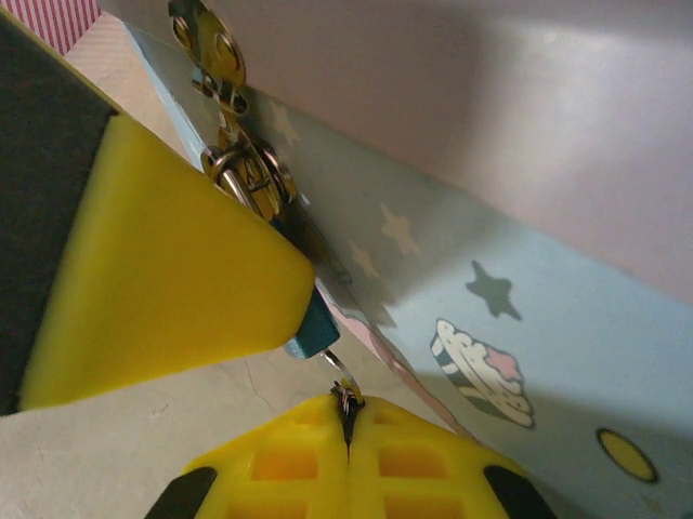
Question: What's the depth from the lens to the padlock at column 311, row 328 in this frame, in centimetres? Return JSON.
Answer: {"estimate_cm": 7.6}

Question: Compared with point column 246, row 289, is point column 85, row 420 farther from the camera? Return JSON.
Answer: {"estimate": true}

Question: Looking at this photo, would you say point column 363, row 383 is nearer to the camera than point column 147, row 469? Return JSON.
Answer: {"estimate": true}

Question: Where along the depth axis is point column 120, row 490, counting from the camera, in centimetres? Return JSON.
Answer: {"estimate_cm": 17.5}

